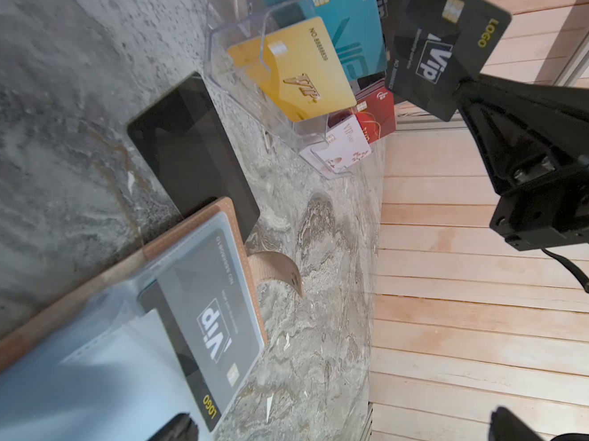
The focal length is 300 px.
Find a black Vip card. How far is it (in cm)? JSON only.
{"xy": [443, 49], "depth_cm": 17.1}
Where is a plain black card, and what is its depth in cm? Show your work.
Location: (193, 150)
Opposite edges: (160, 100), (250, 232)
Span in pixels = sqrt((250 - 160)^2 + (232 - 100)^2) = 160 px
Physical span ≈ 8.3 cm
Distance from the camera = focal length * physical span / span in pixels = 300 * 8.3 / 160 = 15.6 cm
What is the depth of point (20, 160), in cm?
8.5
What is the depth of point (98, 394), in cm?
9.7
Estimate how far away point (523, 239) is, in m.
0.20
